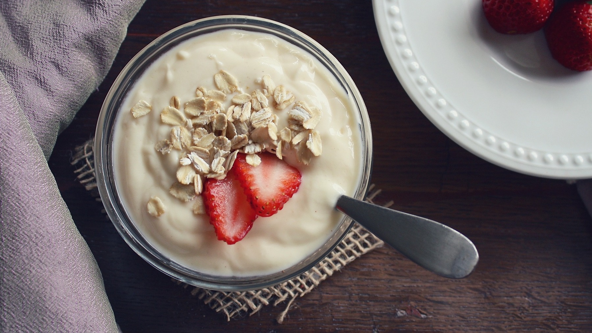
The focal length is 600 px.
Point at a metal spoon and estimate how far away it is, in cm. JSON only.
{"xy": [415, 238], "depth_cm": 23.5}
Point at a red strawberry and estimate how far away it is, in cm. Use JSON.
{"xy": [228, 209], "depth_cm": 25.4}
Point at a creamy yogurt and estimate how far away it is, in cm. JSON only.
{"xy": [161, 168], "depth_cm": 25.7}
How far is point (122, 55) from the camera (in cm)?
30.6
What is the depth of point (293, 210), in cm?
25.9
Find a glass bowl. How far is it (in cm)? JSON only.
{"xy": [108, 148], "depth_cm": 27.3}
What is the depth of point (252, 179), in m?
0.251
